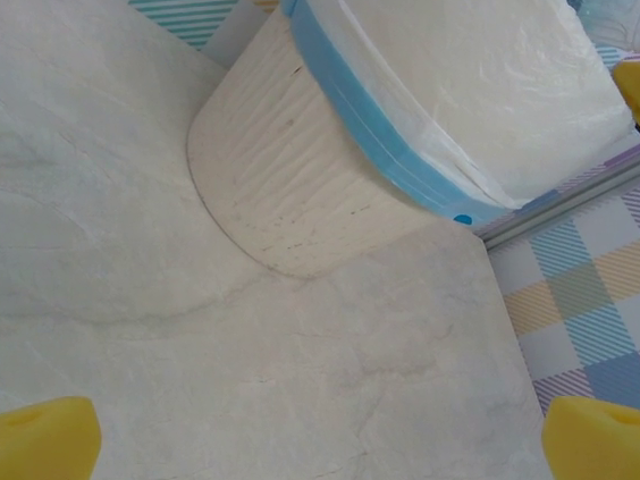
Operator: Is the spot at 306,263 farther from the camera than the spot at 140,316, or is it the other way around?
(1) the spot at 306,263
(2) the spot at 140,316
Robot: 1
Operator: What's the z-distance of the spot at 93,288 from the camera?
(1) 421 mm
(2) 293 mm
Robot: 2
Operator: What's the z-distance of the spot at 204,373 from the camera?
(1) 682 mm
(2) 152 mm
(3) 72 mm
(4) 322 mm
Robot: 4
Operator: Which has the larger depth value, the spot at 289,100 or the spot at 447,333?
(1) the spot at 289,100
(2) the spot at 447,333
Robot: 2
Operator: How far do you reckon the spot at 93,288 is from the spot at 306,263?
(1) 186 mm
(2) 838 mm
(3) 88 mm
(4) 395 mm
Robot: 1
